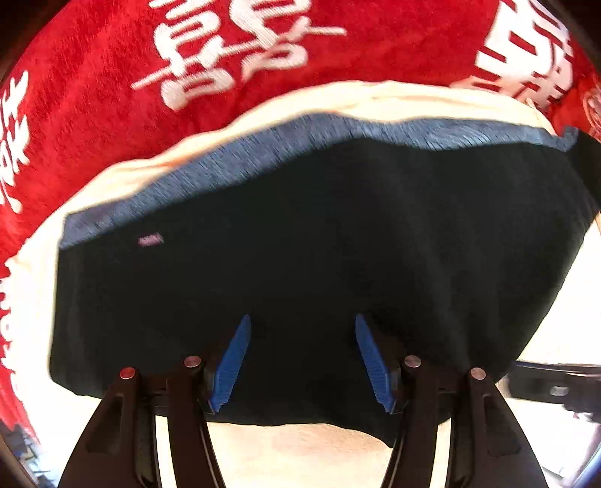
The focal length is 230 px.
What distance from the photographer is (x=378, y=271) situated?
145 mm

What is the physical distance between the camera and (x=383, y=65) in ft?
0.56

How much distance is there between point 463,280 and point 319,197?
0.12 m

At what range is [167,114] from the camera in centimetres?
17.0

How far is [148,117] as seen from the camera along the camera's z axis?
16.3cm

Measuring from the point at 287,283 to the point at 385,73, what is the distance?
23.5 cm

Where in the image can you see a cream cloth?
(301, 447)

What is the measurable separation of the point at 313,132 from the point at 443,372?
171 mm

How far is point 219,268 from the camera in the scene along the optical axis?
157 millimetres

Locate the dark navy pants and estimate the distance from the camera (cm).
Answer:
(319, 244), 15.2 cm

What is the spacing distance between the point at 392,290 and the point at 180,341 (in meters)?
0.16

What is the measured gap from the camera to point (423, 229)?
149 mm

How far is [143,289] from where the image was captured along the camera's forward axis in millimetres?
161

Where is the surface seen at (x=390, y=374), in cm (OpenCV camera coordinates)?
(3.4, 4.6, 7.6)

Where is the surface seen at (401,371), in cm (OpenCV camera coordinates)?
(4.0, 4.6, 7.8)

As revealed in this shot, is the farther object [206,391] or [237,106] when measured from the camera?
[237,106]

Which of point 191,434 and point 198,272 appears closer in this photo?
point 191,434

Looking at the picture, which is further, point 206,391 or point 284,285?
point 284,285

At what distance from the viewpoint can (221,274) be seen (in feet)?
0.51
